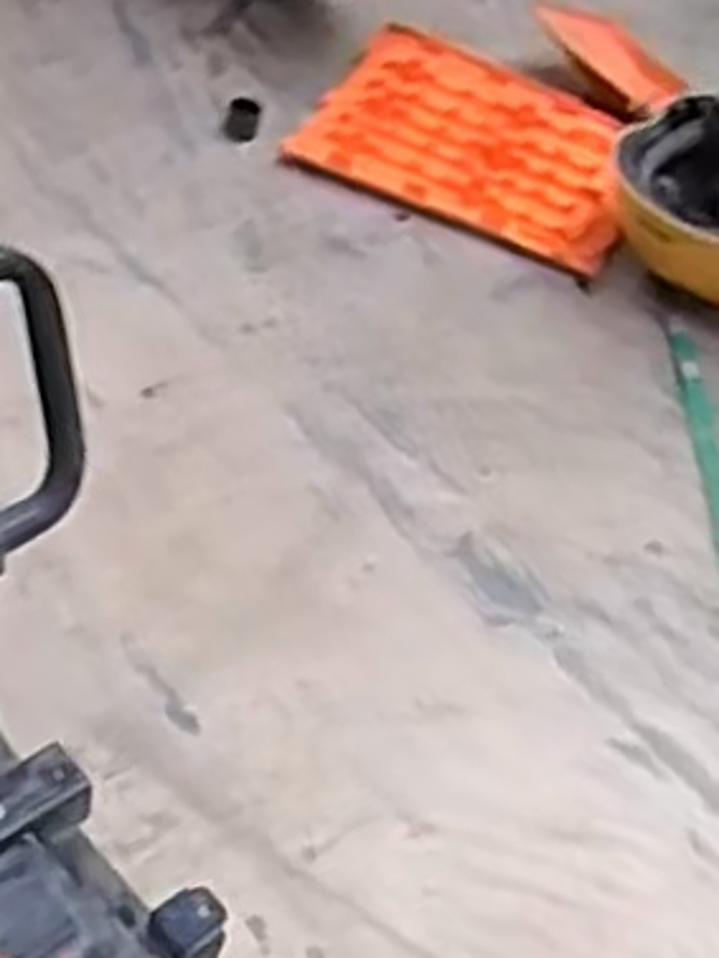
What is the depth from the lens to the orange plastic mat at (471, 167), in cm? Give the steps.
Edges: (313, 112), (620, 236)
Actual size parallel to the image plane ≈ 34.6 cm
Size in the image = √((620 - 313)² + (236 - 112)²) = 331 px
Focal length ≈ 1550 px
Depth = focal length × actual size / size in the image = 1550 × 34.6 / 331 = 162.0 cm
